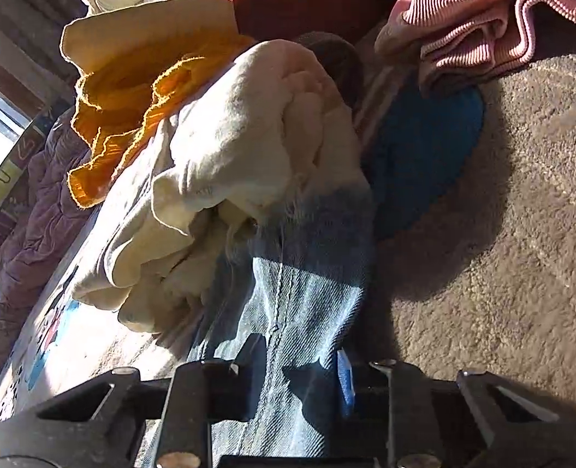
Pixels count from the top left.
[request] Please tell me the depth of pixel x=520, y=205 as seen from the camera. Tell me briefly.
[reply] Pixel x=520, y=205 has a depth from the camera of 0.128 m.
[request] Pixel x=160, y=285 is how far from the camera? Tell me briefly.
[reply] The camera is separated from pixel x=160, y=285 by 0.258 m.
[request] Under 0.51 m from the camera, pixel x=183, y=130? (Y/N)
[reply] Y
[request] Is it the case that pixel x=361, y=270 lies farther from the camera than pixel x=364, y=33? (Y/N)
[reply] N
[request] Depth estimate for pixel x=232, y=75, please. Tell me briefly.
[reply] The photo places pixel x=232, y=75 at a depth of 0.216 m.
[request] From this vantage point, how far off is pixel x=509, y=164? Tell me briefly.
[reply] Pixel x=509, y=164 lies at roughly 0.141 m from the camera.
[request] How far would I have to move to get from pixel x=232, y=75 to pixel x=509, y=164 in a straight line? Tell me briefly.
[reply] Going straight from pixel x=232, y=75 to pixel x=509, y=164 covers 0.152 m.
